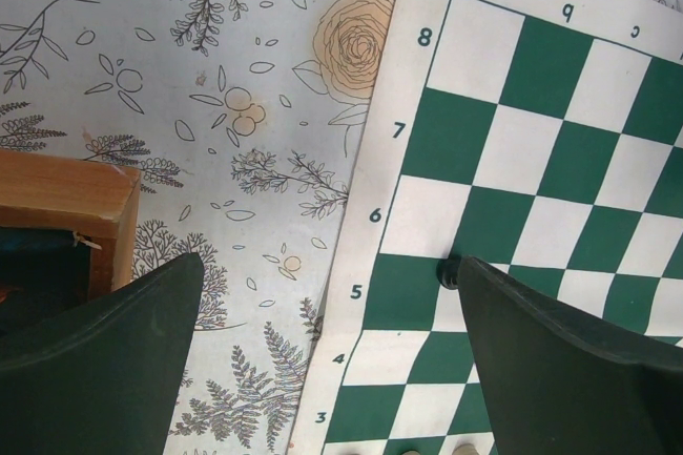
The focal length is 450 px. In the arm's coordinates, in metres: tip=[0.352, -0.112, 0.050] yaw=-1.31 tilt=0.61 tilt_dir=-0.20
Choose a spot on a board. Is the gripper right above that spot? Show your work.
Board: pixel (566, 107)
Spot straight below the gripper: (301, 219)
Error right in the picture ≈ 0.123 m
Error up in the picture ≈ 0.043 m
Picture right, in the arm's axes = (cos(yaw), sin(yaw)) = (cos(-1.31), sin(-1.31)) = (0.258, -0.966)
Picture up, in the arm's axes = (-sin(yaw), cos(yaw)) = (0.966, 0.258)
Move = error right × picture right + error up × picture up = 0.123 × (0.258, -0.966) + 0.043 × (0.966, 0.258) = (0.073, -0.108) m
Goal = tip + move = (0.352, -0.112) + (0.073, -0.108) = (0.425, -0.220) m
Length of the move = √(0.073² + (-0.108)²) = 0.130 m
Lined up (within 0.02 m)? 0.130 ≥ 0.02, so no
